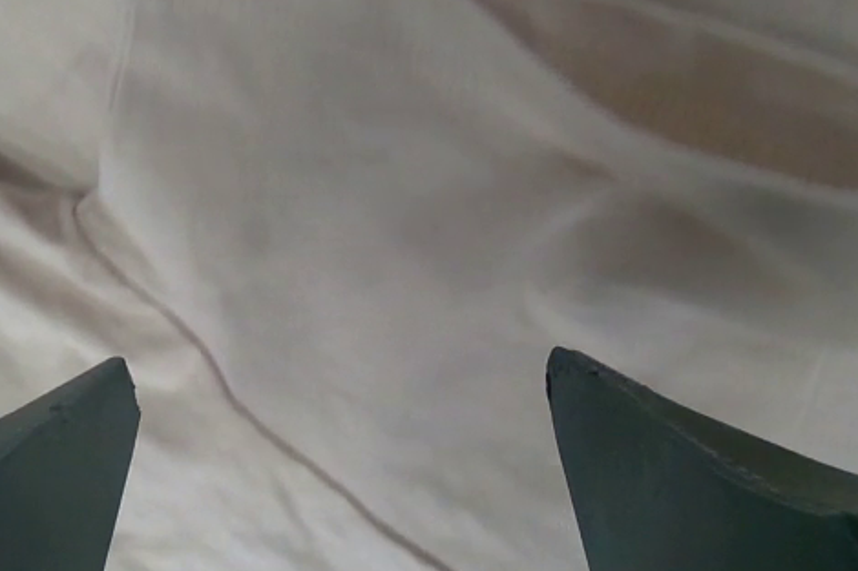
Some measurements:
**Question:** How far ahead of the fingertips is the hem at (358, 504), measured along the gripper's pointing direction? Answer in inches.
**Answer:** 0.3 inches

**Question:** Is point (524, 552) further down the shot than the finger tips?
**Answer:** yes

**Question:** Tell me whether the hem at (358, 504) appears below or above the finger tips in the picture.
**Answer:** below

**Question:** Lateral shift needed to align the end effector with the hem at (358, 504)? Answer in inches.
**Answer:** 0.2 inches right

